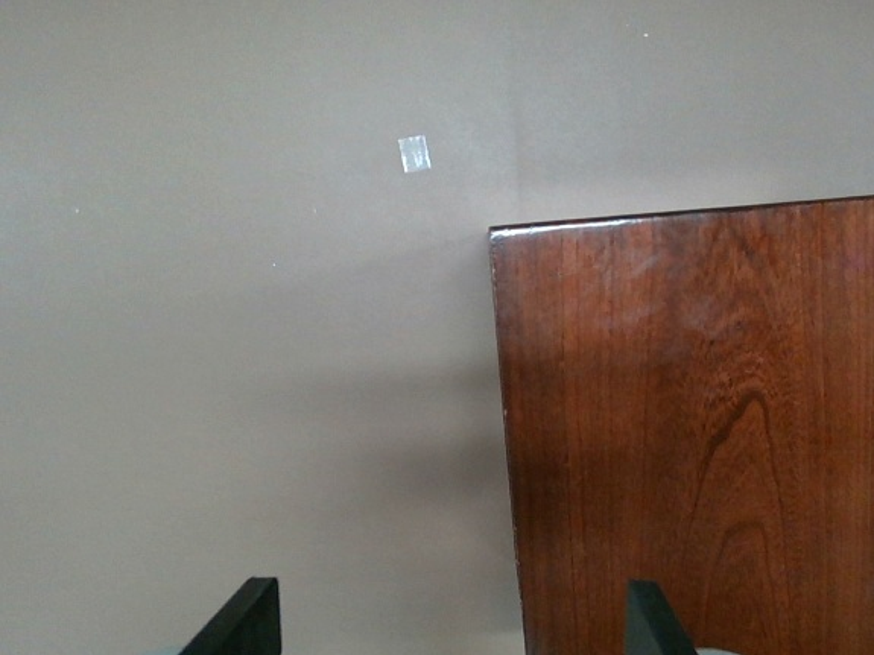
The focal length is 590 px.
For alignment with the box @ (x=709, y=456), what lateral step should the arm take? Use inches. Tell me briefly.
Close to 5.9 inches to the right.
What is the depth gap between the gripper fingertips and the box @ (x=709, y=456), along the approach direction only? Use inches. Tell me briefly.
8.4 inches ahead.
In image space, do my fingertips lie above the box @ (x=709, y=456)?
No.
